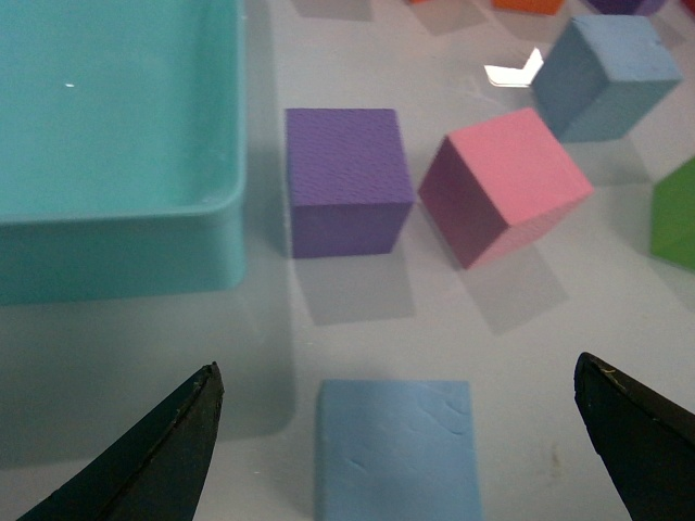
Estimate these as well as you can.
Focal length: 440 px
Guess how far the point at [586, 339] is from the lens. 26.4 cm
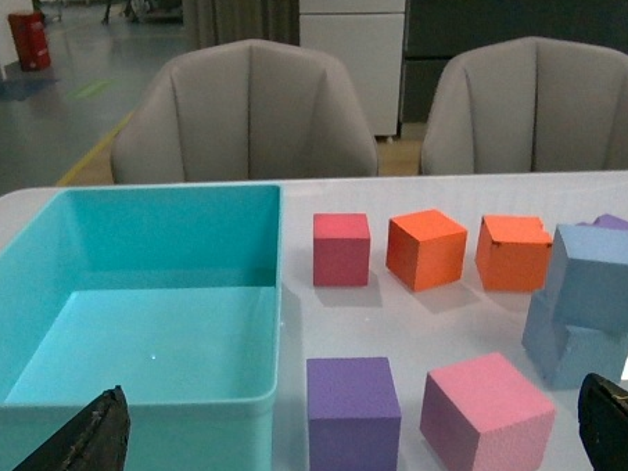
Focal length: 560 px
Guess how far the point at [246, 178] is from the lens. 111.0 cm
